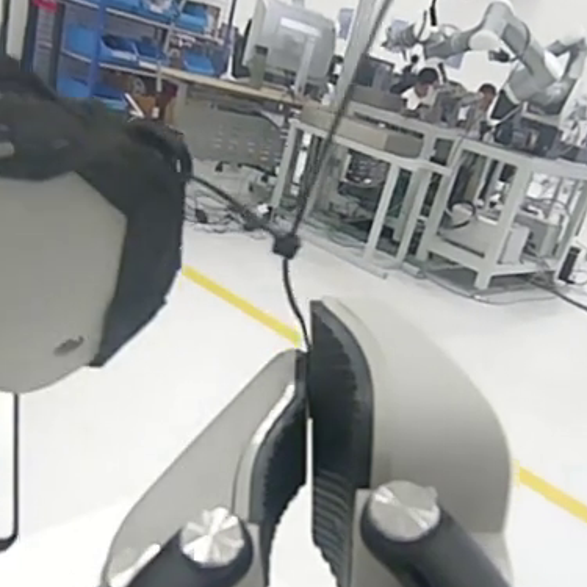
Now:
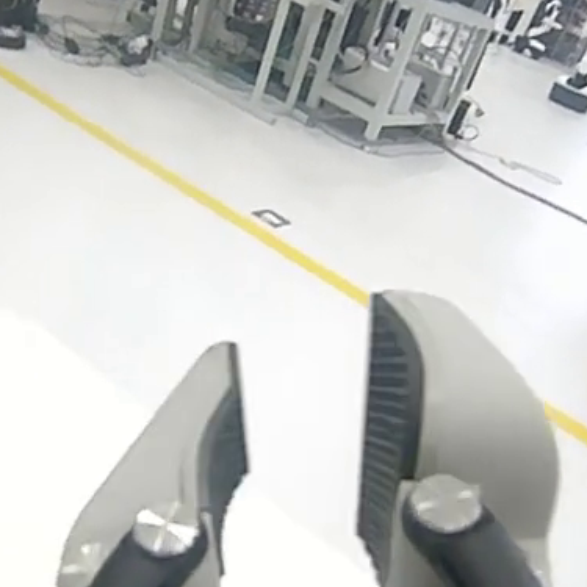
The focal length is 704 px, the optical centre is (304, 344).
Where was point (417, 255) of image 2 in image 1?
[532, 402]
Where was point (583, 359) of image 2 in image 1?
out of view
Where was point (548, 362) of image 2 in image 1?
out of view
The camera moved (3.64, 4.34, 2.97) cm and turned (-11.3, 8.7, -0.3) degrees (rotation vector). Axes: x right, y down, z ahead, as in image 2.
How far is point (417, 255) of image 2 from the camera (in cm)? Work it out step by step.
Same point in image 1: (532, 402)
Lens distortion: small
With the camera's turn undone = (532, 402) rotated by (11.3, -8.7, 0.3) degrees = (419, 264)
Shift in y = 264 − 255 = 9 px, too small to triangulate
Depth ≈ 282.9 cm
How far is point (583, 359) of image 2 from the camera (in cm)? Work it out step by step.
Same point in image 1: out of view, so can't triangulate
Depth ≈ 252.9 cm
